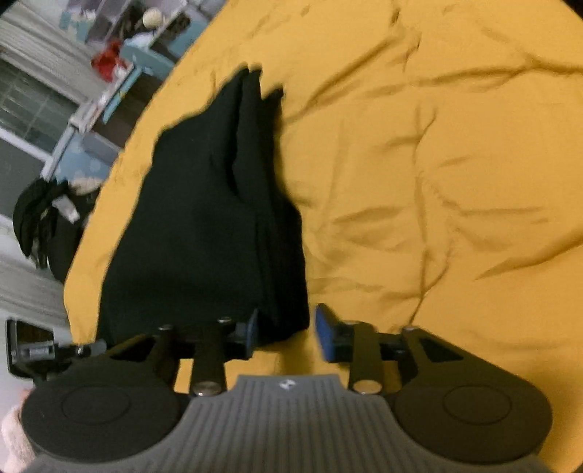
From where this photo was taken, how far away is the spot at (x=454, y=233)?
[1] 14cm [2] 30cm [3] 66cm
[1] 14cm
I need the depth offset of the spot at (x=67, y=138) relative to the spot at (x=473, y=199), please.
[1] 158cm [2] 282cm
[1] 158cm
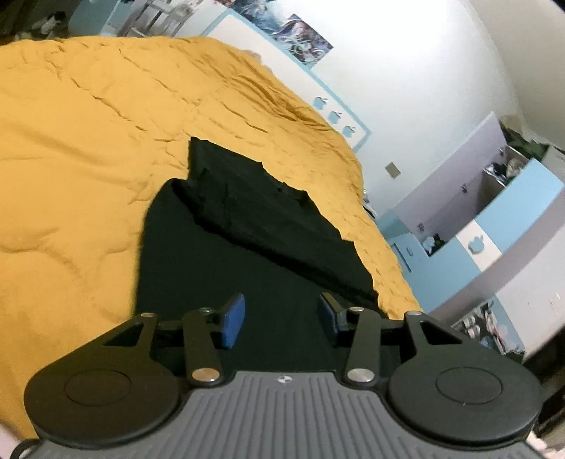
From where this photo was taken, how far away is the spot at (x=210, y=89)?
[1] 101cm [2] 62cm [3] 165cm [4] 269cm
[1] 101cm
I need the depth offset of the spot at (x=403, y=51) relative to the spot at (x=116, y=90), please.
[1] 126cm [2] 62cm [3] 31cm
[1] 126cm
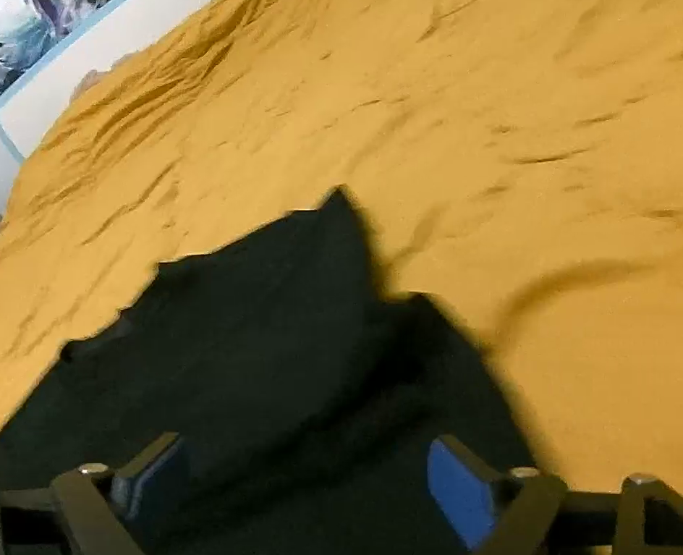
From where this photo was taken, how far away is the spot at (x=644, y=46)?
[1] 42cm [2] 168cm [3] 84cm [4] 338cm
[1] 42cm
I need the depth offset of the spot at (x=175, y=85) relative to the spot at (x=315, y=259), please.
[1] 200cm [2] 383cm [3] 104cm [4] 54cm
[3] 104cm
